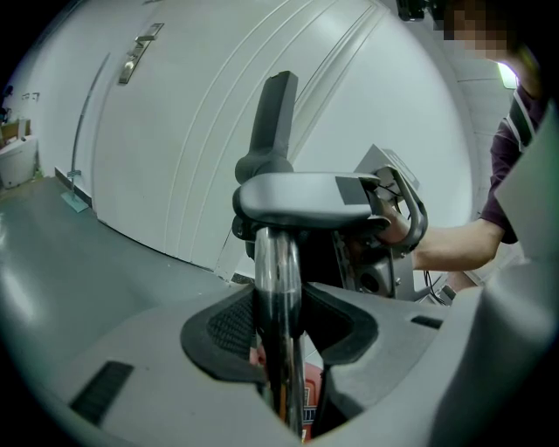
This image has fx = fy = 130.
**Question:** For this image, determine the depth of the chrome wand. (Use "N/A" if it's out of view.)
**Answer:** 9.2cm

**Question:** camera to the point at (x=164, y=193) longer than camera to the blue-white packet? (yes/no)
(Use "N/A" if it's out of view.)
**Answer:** N/A

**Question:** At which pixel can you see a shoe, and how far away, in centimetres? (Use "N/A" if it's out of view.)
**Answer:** N/A

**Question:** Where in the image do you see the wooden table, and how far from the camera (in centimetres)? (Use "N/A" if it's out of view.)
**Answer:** N/A

